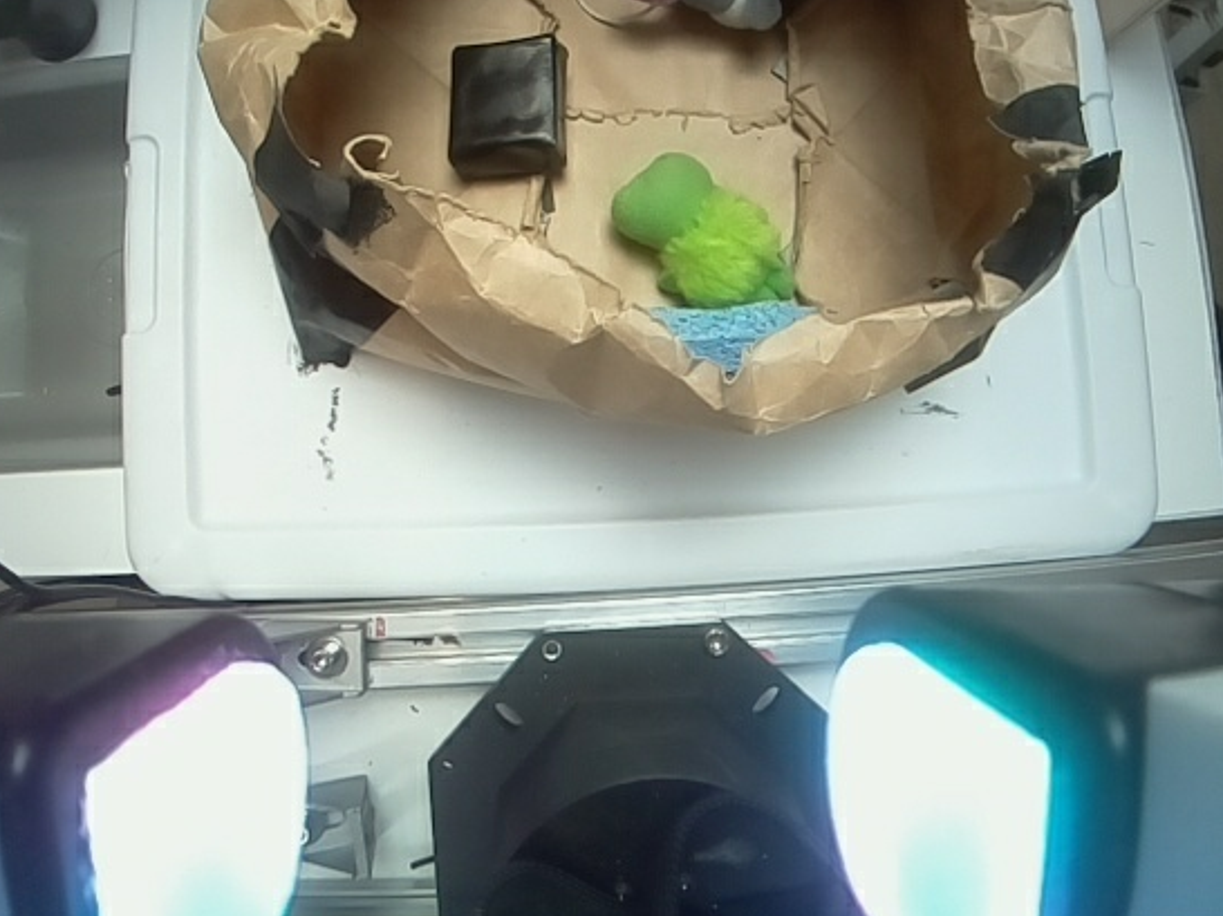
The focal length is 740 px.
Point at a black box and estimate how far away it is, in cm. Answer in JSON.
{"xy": [509, 99], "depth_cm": 27.2}
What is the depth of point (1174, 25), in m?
0.289
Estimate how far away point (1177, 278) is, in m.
0.291
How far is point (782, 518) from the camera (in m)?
0.284
